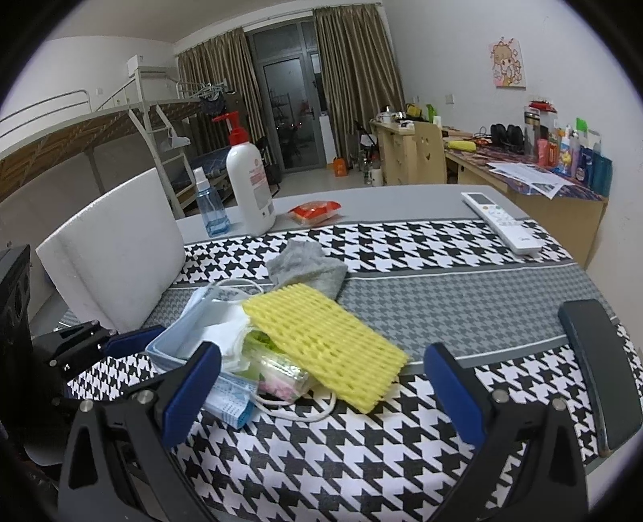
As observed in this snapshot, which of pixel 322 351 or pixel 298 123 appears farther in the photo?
pixel 298 123

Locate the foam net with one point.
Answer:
[325, 341]

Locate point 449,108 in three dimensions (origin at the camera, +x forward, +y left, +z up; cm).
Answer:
(159.6, -111.9, 145.5)

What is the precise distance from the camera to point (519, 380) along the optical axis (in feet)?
0.425

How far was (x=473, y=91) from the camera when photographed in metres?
1.122

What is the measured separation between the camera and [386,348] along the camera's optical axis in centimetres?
16.5

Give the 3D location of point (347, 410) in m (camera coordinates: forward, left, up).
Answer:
(0.149, -0.017, -0.093)

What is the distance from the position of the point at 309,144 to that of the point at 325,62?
55.75 inches

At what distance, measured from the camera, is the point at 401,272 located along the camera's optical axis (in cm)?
25.6

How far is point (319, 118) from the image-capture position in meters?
3.249

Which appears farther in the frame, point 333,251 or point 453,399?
point 333,251

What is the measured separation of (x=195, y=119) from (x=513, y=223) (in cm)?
446.3

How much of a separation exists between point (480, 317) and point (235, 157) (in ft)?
1.176

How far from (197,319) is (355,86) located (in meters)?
3.862

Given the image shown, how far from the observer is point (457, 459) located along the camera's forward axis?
102 mm

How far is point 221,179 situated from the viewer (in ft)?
9.029

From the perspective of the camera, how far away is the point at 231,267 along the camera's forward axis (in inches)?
12.73

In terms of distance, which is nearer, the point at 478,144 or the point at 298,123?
the point at 478,144
